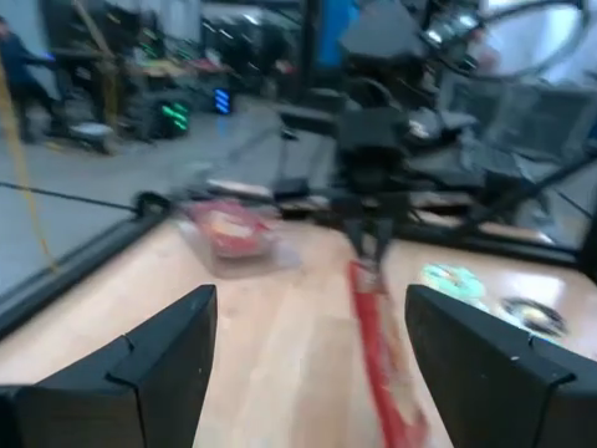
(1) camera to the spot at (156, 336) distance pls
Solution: Approximately 7.3 cm.
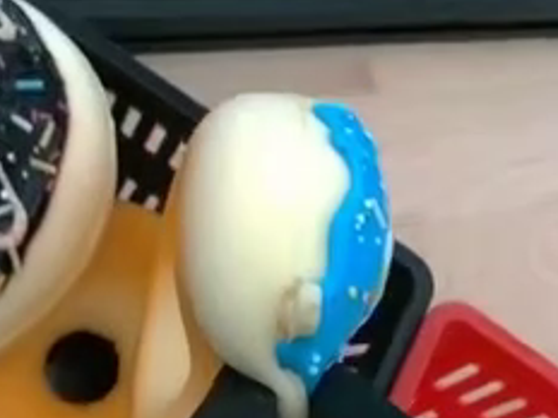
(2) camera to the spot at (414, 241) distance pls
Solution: Approximately 24.6 cm.
